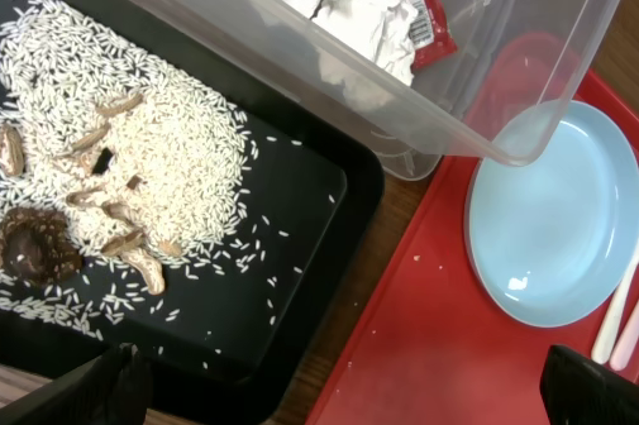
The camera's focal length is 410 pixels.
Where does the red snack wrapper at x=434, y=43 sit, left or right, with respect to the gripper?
Should be right.
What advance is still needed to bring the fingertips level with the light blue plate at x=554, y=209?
25.1 cm forward.
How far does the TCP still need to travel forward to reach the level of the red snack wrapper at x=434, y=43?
The red snack wrapper at x=434, y=43 is 24.2 cm ahead.
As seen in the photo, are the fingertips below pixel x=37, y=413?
No.
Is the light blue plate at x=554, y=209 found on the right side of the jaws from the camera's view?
yes
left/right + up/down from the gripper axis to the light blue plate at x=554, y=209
The gripper should go 17.9 cm right and 7.3 cm down.
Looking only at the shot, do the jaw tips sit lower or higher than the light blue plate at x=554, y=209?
The jaw tips are lower in the shot.
